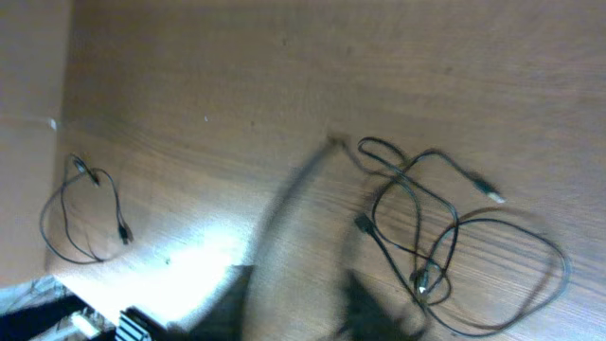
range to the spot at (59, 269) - 752 mm.
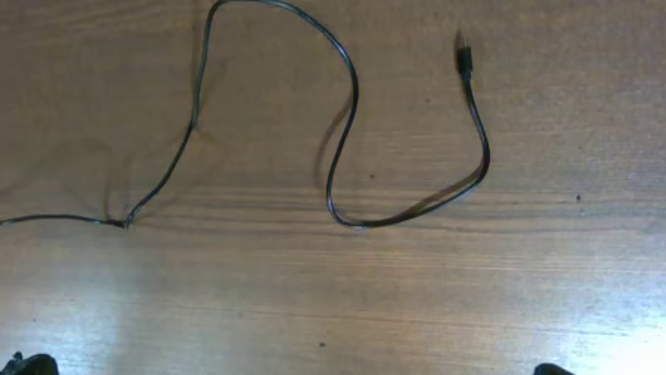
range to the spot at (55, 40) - 396 mm.
